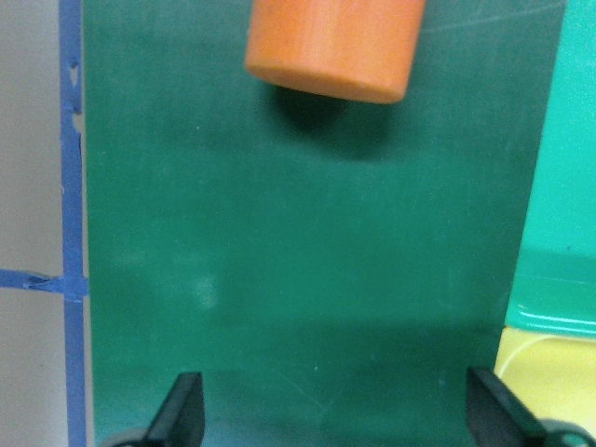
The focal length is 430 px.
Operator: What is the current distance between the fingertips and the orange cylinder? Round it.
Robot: That's about 5 in.
